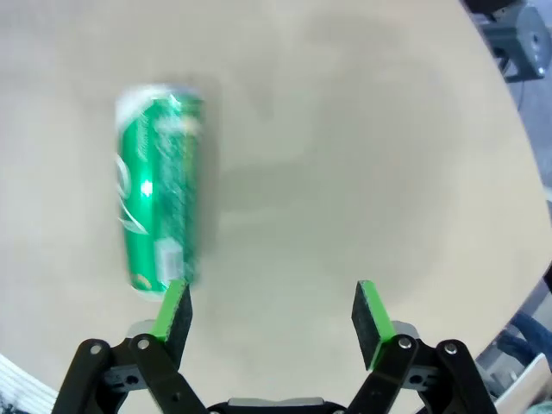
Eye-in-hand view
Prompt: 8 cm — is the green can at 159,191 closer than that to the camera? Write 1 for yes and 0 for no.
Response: 0

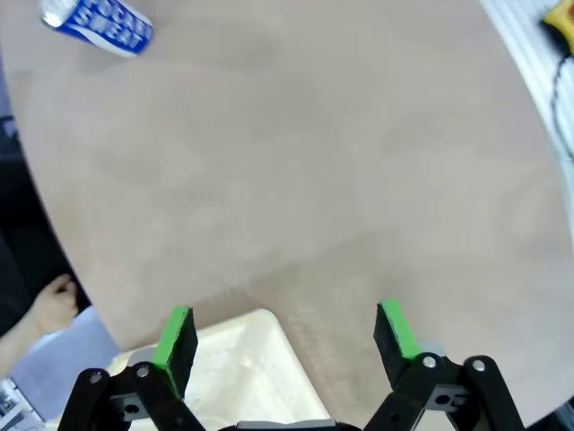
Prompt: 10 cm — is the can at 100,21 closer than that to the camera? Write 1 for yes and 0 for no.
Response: 0

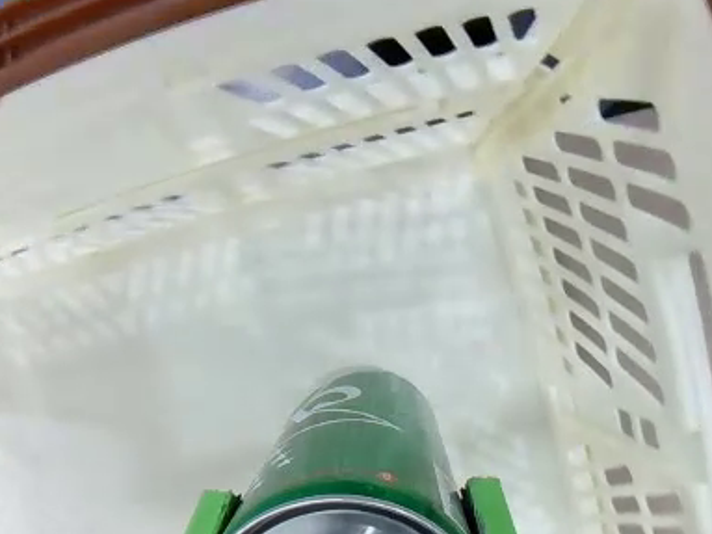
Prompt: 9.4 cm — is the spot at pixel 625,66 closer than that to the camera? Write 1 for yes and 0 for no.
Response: 0

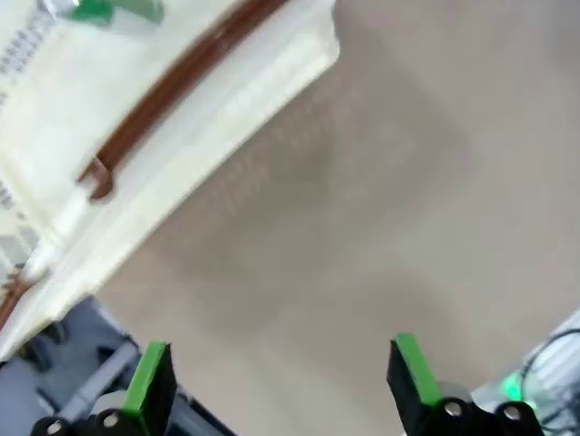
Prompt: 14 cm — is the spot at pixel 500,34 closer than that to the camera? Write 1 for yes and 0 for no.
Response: 0

